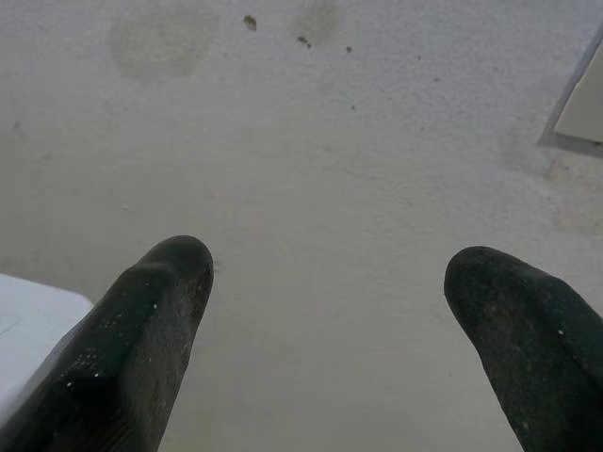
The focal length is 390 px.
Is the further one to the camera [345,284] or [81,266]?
[81,266]

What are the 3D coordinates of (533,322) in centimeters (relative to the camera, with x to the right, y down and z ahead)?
(4.2, 1.7, 6.8)

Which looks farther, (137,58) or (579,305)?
(137,58)

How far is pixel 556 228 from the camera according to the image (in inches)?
9.70

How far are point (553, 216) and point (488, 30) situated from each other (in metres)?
0.12

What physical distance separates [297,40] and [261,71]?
0.099 feet

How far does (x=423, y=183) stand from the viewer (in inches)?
9.95

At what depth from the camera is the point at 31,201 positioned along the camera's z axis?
340 millimetres

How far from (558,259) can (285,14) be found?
0.784 ft

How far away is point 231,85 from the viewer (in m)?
0.26

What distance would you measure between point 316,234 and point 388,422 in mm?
205

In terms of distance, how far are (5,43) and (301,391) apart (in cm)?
37.8

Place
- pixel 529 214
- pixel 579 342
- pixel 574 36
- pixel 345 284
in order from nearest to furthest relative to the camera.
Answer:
pixel 579 342
pixel 574 36
pixel 529 214
pixel 345 284

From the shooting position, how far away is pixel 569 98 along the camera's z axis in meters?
0.21

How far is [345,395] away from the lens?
0.36 m

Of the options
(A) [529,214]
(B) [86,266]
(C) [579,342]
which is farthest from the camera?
(B) [86,266]

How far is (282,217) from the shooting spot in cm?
28.9

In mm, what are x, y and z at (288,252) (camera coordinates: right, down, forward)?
(-12, 20, 302)

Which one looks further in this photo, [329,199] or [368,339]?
[368,339]

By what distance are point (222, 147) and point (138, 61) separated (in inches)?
3.23

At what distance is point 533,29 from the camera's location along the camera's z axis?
0.20m

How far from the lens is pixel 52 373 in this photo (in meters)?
0.06

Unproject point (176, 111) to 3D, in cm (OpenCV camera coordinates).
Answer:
(-9.2, -8.4, 27.2)
